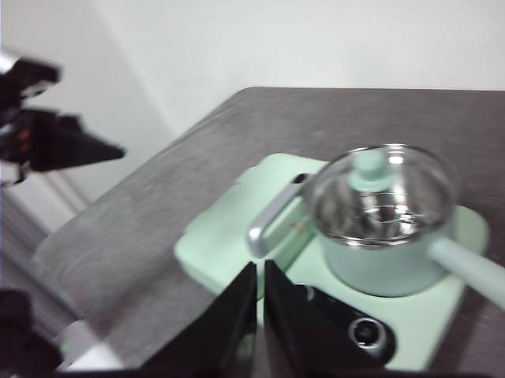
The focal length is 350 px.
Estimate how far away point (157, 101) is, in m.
1.638
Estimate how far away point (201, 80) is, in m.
1.315
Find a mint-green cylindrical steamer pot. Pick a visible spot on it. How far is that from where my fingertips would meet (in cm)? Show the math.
Where the fingertips would meet: pixel (261, 273), depth ≈ 12.3 cm
Mint-green cylindrical steamer pot: pixel (381, 202), depth ≈ 38.7 cm
Ahead = object depth − fingertip depth = 38.7 − 12.3 = 26.4 cm
Right of the fingertips ≈ 13.2 cm
Down from the fingertips ≈ -1.3 cm
Distance = √(ahead² + right² + down²) = √(26.4² + 13.2² + (-1.3)²) = 29.5 cm
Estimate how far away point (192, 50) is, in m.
1.236
